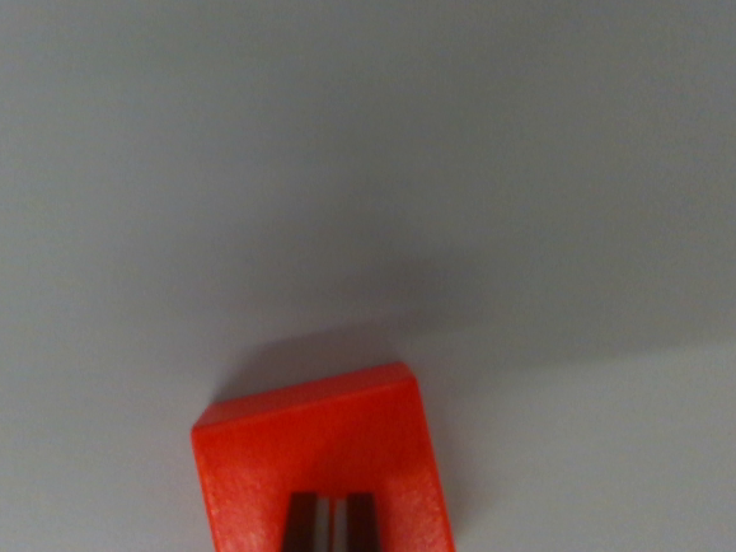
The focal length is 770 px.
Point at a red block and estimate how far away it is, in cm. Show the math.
Position in the image: (338, 436)
Endpoints: (207, 504), (433, 455)
Apparent size = √((433 − 207)² + (504 − 455)²) = 231 px
Physical size ≈ 4.4 cm
Depth = focal length × physical size / apparent size = 770 × 4.4 / 231 = 14.7 cm
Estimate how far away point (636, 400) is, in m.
0.17
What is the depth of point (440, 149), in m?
0.17
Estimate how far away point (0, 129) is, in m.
0.16
